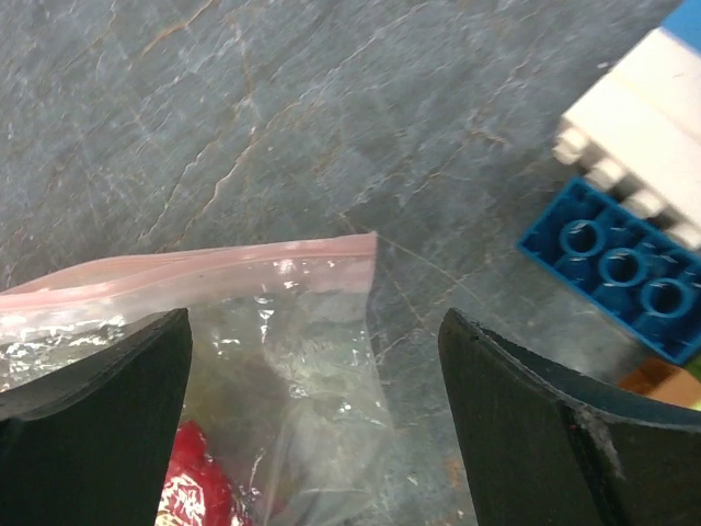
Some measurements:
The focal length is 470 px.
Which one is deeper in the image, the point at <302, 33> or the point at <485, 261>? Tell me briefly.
The farther one is the point at <302, 33>.
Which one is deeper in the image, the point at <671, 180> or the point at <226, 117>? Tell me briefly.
The farther one is the point at <226, 117>.
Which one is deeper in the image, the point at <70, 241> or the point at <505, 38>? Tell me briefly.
The farther one is the point at <70, 241>.
